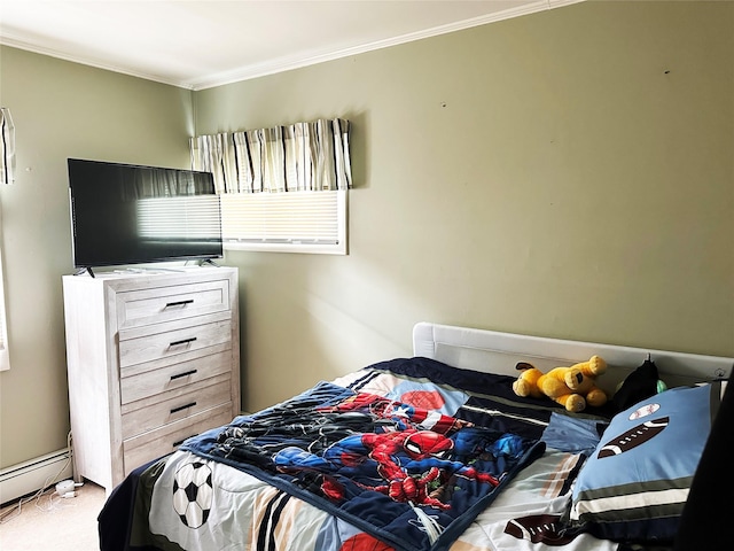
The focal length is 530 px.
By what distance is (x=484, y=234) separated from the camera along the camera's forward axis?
8.94 ft

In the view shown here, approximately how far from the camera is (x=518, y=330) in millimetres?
2662

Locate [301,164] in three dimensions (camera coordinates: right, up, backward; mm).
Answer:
(-406, 682, -3285)

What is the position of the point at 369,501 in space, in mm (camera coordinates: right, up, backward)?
(8, -625, -1478)

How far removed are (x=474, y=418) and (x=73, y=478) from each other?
2.45 metres

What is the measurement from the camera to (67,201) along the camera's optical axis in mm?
3141

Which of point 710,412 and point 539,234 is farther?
point 539,234

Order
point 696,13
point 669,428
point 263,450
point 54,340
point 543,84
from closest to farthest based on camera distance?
point 669,428
point 263,450
point 696,13
point 543,84
point 54,340

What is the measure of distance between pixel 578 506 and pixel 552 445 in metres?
0.58

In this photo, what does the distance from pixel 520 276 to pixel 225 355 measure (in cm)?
194

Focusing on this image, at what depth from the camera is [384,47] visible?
2.96 meters

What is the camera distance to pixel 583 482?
1403 millimetres

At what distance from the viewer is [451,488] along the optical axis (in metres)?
1.57

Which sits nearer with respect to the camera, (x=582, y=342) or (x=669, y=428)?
(x=669, y=428)

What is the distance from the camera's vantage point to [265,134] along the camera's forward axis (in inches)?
135

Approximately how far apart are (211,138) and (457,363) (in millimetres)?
2257

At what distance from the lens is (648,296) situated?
91.2 inches

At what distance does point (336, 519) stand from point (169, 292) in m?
2.05

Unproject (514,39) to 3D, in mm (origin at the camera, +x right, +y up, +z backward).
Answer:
(710, 1135, -2566)

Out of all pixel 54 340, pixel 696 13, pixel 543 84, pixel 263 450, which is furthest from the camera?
pixel 54 340

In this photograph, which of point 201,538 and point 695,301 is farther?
point 695,301

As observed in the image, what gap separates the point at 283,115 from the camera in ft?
11.2

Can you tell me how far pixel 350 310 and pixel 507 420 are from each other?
52.1 inches
